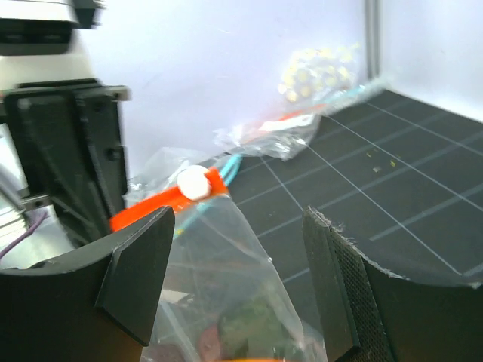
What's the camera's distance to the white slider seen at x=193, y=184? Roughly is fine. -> 15 cm
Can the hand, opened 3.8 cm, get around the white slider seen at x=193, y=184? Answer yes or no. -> yes
